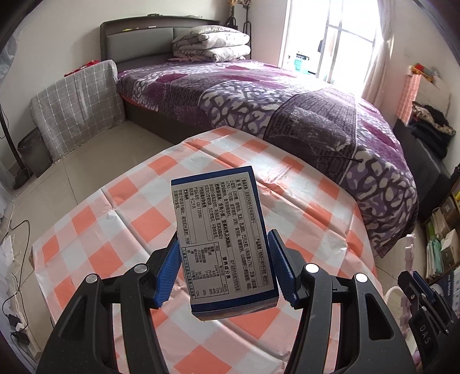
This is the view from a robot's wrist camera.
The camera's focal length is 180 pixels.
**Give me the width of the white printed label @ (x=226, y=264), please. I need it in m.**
Just about 0.050 meters.

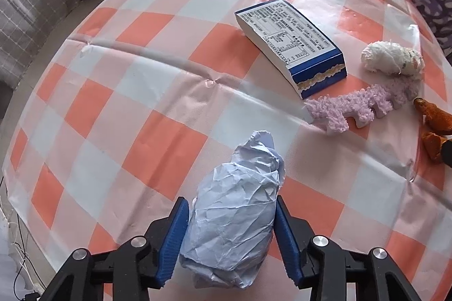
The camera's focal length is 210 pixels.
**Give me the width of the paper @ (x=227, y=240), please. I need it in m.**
Just about 0.042 meters.

